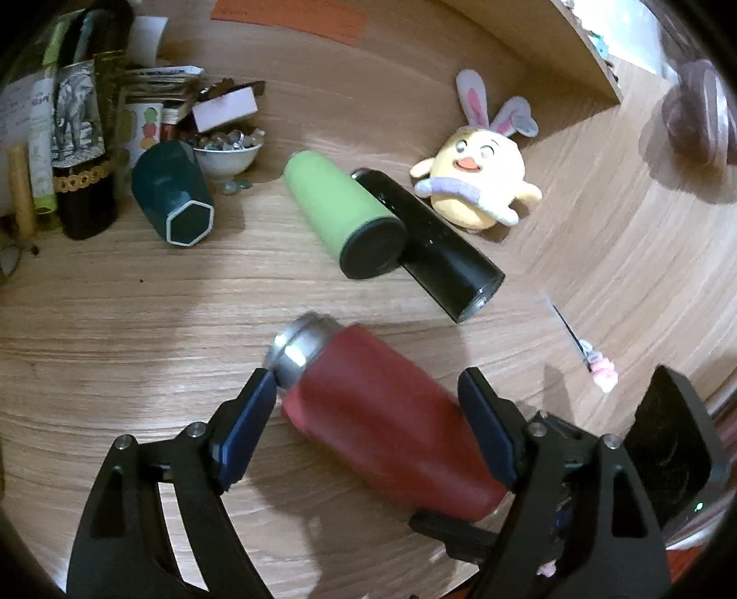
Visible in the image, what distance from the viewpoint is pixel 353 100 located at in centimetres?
34.9

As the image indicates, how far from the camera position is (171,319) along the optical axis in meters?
0.156

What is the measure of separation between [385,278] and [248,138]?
0.230m

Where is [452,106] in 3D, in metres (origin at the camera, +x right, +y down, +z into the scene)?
(0.148, -0.341, 0.401)

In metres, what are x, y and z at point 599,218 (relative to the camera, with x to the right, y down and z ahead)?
(0.345, -0.121, 0.305)

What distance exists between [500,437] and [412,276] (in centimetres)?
22.9

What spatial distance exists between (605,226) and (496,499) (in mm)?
409

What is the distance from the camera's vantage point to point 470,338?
0.255m

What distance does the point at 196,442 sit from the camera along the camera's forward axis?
0.064 meters

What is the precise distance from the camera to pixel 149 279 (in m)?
0.167

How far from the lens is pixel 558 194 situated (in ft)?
1.193

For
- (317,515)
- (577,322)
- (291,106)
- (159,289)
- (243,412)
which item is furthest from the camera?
(577,322)

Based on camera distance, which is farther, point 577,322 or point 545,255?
point 545,255

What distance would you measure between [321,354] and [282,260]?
0.146 m

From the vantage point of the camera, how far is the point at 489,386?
0.319 feet

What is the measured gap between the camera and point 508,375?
23.6cm

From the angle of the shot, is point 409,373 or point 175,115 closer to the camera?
point 409,373

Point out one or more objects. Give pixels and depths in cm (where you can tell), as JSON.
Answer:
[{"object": "black cup", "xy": [433, 243], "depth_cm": 24.9}, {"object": "green cup", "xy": [341, 207], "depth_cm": 23.0}, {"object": "wine bottle", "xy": [81, 138]}, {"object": "dark teal cup", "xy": [173, 197], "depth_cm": 16.7}, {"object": "wooden table", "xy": [138, 331], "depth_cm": 13.8}, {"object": "yellow plush chick", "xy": [479, 184], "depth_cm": 36.9}]
